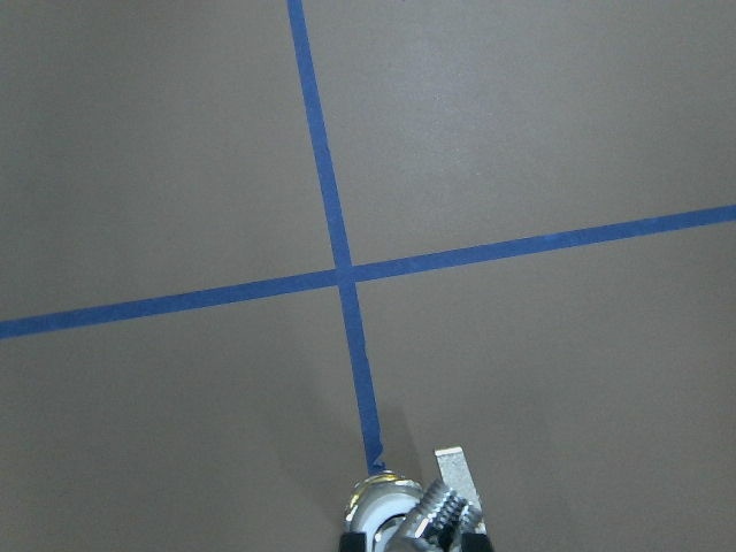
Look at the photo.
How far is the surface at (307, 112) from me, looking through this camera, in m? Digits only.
0.329
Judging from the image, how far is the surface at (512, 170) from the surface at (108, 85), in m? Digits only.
0.255
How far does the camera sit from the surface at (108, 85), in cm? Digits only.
32.9
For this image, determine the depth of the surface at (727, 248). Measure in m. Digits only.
0.316
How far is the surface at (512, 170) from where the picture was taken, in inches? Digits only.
12.8
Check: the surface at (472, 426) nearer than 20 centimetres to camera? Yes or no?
no
